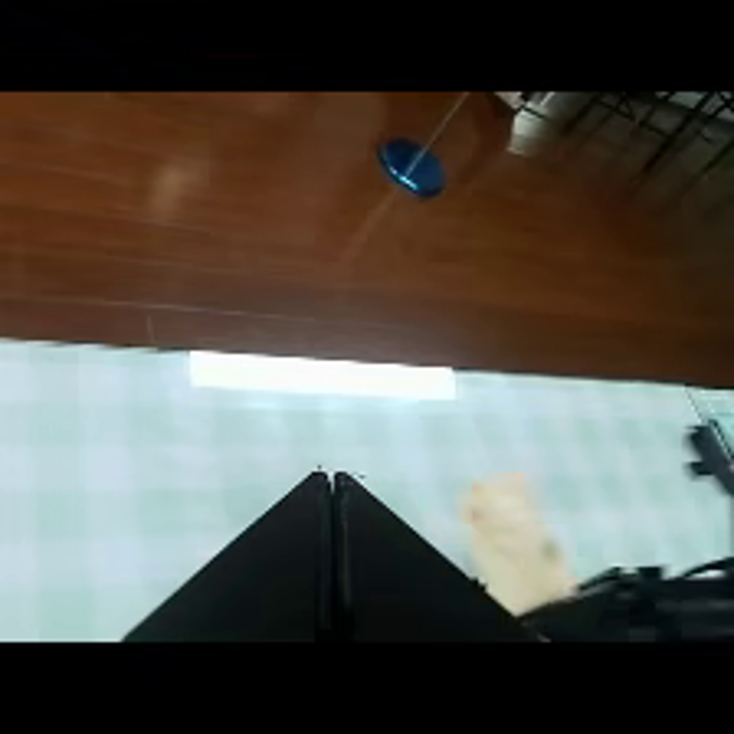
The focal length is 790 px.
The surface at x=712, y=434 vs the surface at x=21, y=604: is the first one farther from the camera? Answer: yes
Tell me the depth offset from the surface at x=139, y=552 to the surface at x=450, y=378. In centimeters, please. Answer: 26.5 centimeters
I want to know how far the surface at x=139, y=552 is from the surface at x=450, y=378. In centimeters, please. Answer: 40.7 centimeters
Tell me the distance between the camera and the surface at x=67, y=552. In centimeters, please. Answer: 58.4 centimeters
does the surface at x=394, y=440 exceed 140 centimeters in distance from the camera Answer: no
